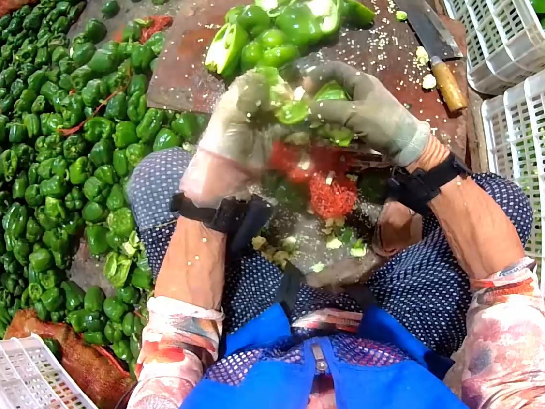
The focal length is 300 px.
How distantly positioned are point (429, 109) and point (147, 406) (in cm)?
52.7

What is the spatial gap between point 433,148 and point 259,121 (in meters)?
0.182

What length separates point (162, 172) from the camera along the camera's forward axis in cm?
32.2

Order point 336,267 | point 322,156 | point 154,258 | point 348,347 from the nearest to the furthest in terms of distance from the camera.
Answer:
1. point 348,347
2. point 154,258
3. point 322,156
4. point 336,267

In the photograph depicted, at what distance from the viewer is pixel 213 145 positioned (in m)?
0.285

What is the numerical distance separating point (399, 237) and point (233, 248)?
390 millimetres

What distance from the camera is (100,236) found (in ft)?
2.246

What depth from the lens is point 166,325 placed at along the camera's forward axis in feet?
0.958

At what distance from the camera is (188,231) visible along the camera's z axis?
0.986ft

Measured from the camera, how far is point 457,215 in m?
0.258

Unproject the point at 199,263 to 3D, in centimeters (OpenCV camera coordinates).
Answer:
(-7.9, 6.2, 30.7)

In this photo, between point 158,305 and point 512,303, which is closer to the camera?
point 512,303

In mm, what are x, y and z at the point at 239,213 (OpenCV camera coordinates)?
(-37, 10, 331)

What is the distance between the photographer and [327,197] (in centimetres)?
43.1

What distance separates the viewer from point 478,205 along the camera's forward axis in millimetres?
245

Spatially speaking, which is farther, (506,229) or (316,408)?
(506,229)

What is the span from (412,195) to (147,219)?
0.300 metres

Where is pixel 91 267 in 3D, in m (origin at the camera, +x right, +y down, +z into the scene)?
(-0.535, 0.181, 0.740)

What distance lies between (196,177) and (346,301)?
0.250 meters

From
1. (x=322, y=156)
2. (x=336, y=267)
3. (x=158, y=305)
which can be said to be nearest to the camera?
(x=158, y=305)

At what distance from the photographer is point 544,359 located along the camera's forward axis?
5.80 inches

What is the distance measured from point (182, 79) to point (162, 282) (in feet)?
1.015
